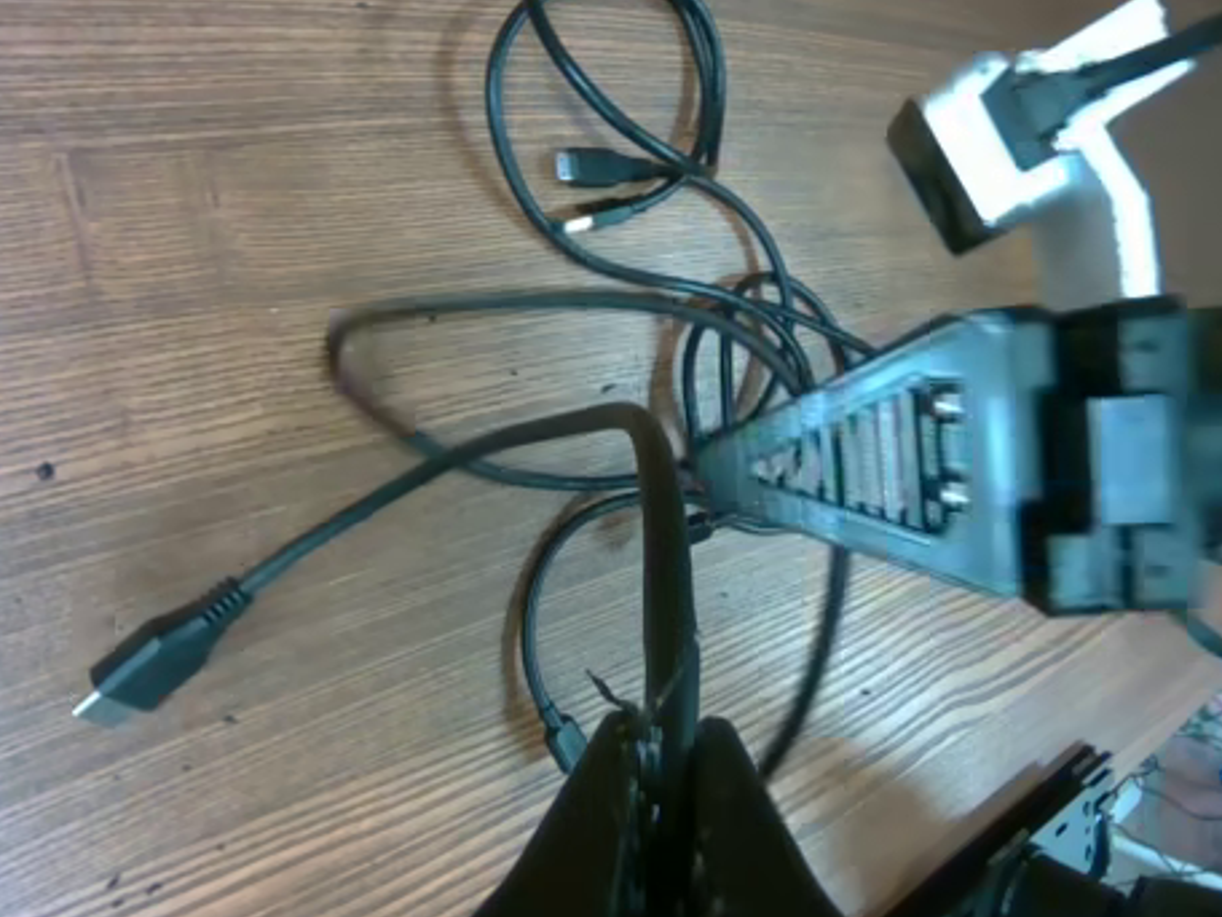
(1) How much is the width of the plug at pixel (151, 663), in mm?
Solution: 21 mm
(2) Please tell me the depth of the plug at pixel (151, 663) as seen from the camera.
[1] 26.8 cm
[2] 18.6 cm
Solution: 1
